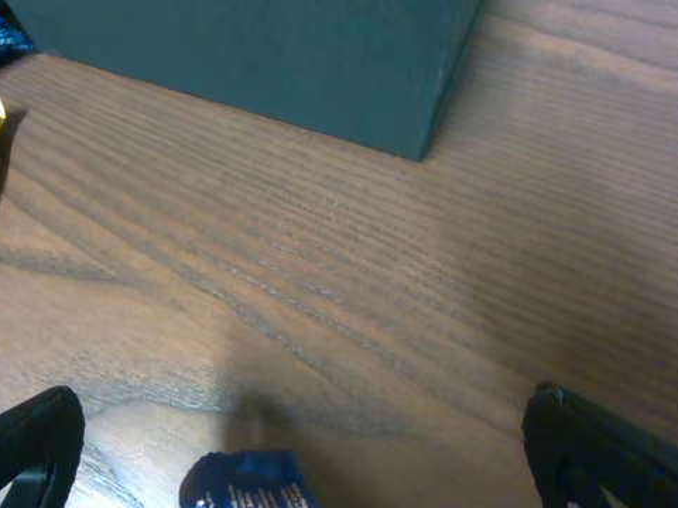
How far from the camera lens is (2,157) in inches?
7.49

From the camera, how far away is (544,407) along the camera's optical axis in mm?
91

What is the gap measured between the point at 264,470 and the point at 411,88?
5.07 inches

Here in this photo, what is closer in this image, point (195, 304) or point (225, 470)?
point (225, 470)

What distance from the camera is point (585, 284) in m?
0.168

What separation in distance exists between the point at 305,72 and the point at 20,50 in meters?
0.163

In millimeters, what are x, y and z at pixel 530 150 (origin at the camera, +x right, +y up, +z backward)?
(78, 43, -195)

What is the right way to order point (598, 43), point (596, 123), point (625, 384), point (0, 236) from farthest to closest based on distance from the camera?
point (598, 43)
point (596, 123)
point (0, 236)
point (625, 384)

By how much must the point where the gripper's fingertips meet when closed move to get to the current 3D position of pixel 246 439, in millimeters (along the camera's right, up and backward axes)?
(-20, -23, -45)

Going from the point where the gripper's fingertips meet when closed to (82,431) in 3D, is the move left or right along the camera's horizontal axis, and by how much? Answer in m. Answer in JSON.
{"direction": "left", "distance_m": 0.046}

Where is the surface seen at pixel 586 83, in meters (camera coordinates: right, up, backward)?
(0.111, 0.076, -0.214)

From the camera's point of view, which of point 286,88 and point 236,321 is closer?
point 236,321

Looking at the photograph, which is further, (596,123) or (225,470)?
(596,123)

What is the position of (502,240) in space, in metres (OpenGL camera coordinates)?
(0.060, 0.005, -0.175)

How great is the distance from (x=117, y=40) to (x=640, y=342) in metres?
0.234

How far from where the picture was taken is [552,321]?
0.161 metres

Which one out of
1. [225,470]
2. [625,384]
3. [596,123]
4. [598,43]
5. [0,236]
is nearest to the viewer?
[225,470]

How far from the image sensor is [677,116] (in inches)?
8.07

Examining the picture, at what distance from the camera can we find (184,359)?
5.94 inches

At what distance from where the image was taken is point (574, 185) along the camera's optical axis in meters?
0.187

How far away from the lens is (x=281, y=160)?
0.628ft

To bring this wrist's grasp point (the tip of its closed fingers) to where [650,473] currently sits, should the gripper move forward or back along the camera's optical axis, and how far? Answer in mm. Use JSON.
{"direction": "back", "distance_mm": 28}

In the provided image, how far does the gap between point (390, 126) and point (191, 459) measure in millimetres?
136

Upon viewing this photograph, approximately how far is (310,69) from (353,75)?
0.057 feet

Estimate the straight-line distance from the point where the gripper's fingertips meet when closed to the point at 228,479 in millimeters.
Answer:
37

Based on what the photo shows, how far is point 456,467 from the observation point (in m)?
0.138

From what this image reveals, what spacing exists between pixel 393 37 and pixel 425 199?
63 mm
